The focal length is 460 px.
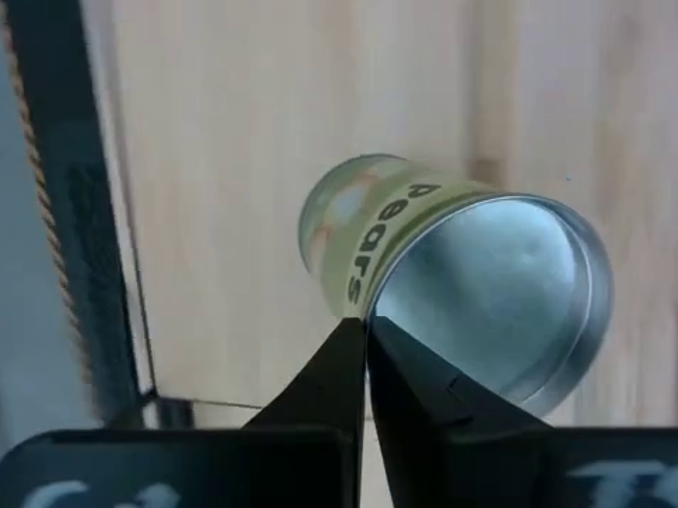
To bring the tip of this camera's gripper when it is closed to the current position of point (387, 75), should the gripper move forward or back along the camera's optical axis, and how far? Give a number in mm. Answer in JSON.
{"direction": "forward", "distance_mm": 118}

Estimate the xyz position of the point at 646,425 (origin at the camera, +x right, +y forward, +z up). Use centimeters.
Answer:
(19.2, 29.0, -10.8)

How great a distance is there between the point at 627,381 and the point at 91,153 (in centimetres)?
35.8

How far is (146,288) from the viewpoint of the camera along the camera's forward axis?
0.285 metres

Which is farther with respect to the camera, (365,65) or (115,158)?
(115,158)

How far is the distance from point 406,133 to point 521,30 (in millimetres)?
91

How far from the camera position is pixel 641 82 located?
24.3cm

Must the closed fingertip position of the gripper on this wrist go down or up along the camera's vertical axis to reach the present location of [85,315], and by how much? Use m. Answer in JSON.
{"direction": "down", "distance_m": 0.022}

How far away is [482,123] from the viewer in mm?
264

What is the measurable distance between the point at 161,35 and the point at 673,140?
281 mm

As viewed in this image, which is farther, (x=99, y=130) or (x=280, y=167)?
(x=99, y=130)

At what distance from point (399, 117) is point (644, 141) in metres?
0.134

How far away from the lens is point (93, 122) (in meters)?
0.280

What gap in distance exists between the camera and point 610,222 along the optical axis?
26.0cm

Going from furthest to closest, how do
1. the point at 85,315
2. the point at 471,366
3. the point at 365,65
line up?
1. the point at 85,315
2. the point at 365,65
3. the point at 471,366

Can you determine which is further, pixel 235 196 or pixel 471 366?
pixel 235 196

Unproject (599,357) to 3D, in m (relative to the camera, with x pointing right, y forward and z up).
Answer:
(0.155, 0.276, -0.062)

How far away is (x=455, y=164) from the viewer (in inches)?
9.02

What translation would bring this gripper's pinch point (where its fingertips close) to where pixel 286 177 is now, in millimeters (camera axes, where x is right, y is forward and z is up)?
(-35, 140, 62)

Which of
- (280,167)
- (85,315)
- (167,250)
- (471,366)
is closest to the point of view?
(471,366)

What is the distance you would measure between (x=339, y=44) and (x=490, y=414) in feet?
0.693

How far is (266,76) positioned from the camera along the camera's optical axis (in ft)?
0.792

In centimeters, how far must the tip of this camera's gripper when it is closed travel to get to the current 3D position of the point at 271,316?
16.7

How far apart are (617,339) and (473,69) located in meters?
0.178

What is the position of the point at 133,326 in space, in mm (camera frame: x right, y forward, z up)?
(-139, 303, -49)

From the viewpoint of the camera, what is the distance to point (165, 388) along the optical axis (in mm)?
298

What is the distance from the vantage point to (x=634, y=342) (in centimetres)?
27.0
